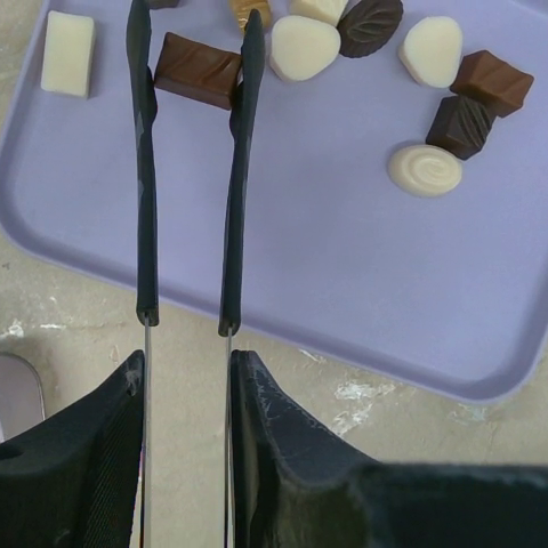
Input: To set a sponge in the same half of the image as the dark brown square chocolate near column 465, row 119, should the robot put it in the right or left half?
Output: Right
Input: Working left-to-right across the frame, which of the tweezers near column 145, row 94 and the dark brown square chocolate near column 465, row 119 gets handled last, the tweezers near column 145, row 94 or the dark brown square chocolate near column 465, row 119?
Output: The dark brown square chocolate
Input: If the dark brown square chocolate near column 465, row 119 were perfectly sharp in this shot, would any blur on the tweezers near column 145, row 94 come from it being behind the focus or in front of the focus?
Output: In front of the focus
